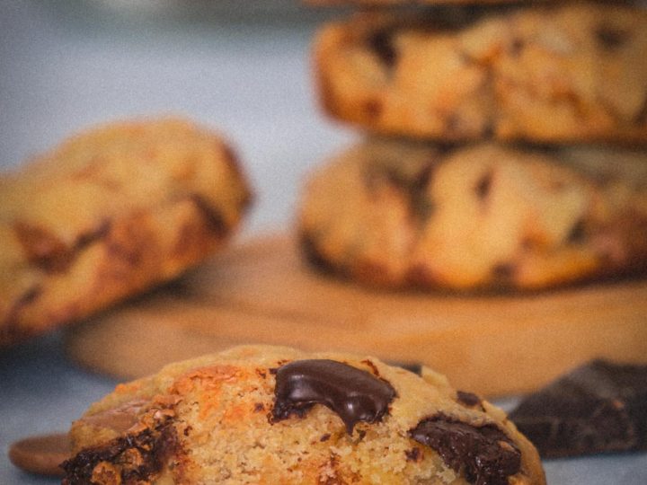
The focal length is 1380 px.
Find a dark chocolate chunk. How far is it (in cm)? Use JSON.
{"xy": [331, 392], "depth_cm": 21.0}
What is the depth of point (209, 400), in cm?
21.8
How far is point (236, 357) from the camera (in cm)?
22.4
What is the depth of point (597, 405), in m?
0.254
